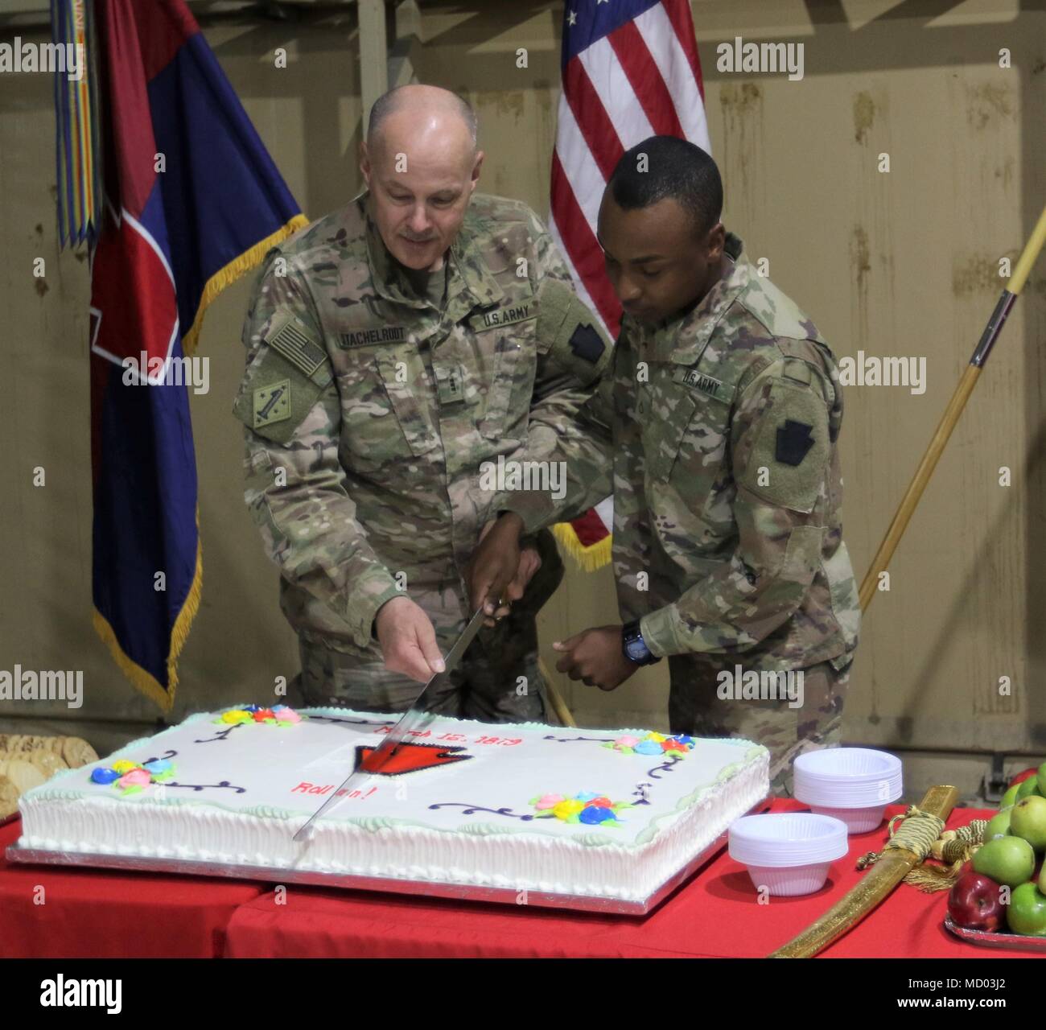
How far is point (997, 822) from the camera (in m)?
4.012
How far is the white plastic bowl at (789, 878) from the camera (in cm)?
406.5
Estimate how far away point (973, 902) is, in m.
3.929
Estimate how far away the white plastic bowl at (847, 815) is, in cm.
426.0
